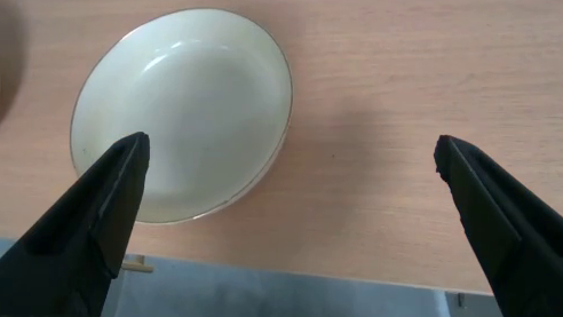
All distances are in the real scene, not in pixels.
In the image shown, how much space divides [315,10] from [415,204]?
0.490 feet

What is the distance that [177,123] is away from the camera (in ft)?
0.86

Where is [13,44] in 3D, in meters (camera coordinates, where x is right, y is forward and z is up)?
(-0.241, 0.324, 0.103)

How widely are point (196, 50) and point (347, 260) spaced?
0.588ft

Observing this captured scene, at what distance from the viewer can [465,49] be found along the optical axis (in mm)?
235

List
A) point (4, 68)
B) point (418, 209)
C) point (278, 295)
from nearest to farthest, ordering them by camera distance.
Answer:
point (418, 209)
point (4, 68)
point (278, 295)

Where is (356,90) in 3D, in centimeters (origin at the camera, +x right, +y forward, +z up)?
(4.7, 24.1, 4.3)

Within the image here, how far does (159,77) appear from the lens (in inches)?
10.78

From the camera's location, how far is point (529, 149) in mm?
211

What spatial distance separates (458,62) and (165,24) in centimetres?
19.8

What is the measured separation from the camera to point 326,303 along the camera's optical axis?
0.91 m

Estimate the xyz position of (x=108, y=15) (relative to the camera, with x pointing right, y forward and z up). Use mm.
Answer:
(-147, 309, 121)

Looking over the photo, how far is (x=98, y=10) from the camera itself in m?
0.31

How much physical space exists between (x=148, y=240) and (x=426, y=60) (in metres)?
0.21

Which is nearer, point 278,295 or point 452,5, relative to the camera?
point 452,5

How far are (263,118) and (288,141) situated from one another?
22 mm

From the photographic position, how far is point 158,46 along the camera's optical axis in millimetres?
274

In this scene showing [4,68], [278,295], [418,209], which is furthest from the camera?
[278,295]

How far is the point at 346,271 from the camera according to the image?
0.697 feet

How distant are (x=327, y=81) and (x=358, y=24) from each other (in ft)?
0.15

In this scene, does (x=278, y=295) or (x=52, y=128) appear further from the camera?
(x=278, y=295)

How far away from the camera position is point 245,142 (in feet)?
0.80
